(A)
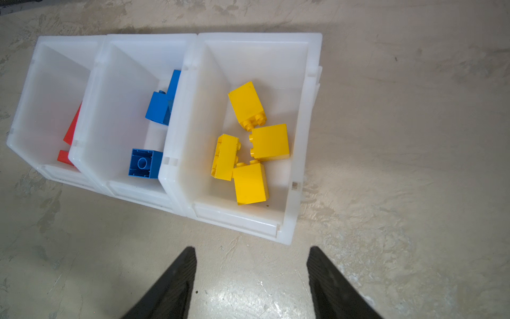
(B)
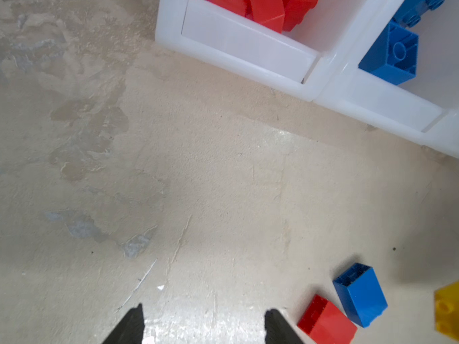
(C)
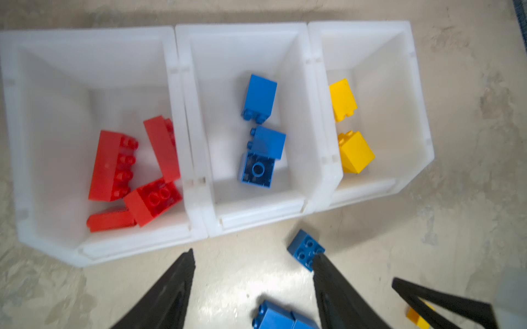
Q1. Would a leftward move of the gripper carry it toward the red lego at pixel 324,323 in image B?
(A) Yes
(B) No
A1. B

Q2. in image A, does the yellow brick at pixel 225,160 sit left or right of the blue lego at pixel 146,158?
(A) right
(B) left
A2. A

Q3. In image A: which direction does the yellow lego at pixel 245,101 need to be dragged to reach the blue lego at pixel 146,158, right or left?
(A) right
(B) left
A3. B

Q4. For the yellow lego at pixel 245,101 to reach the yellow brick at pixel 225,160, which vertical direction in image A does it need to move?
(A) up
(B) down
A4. B

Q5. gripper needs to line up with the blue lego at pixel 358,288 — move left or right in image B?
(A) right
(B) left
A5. A

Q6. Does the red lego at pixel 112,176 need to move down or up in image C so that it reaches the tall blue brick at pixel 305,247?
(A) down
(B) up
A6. A

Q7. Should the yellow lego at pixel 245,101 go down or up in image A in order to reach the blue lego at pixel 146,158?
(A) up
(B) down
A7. B

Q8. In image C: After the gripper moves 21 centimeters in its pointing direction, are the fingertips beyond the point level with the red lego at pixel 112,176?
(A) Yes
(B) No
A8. A

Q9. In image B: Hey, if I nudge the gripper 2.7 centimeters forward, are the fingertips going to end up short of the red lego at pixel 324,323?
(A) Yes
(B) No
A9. A

